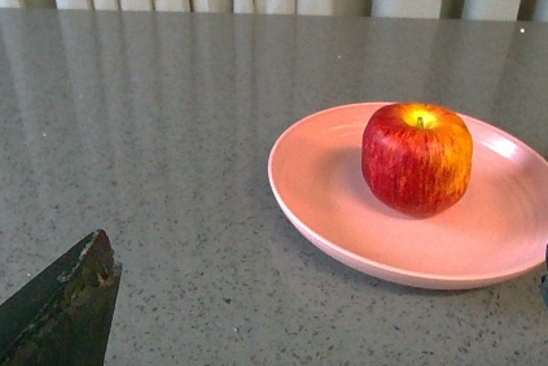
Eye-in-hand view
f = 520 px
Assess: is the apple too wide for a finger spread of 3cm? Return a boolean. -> true
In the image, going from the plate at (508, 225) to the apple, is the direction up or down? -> up
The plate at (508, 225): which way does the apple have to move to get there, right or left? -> right
